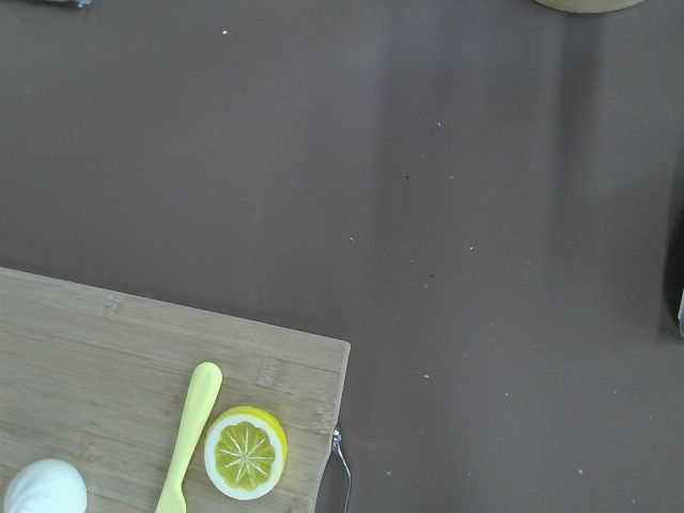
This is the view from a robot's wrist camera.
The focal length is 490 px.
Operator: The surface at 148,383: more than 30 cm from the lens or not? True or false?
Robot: true
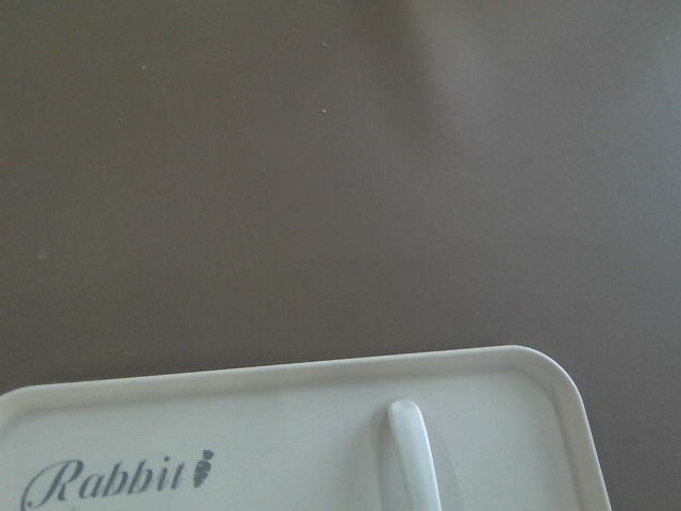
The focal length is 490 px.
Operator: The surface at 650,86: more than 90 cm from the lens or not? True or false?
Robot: false
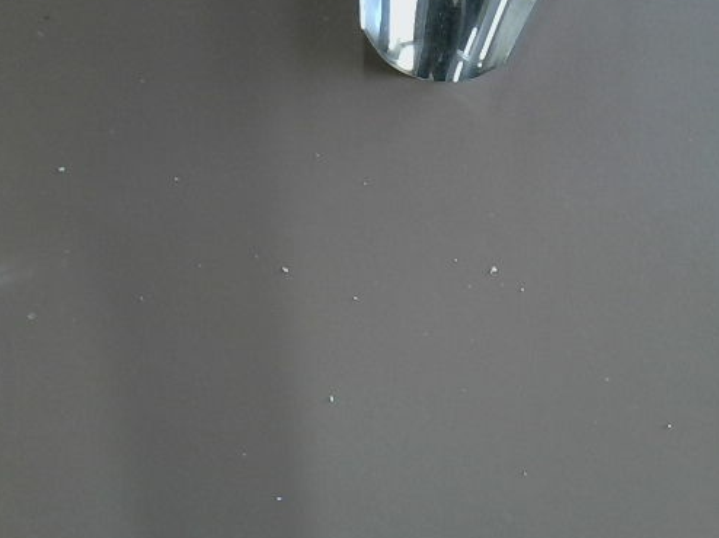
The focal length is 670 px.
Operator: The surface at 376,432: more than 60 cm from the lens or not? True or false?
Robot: false
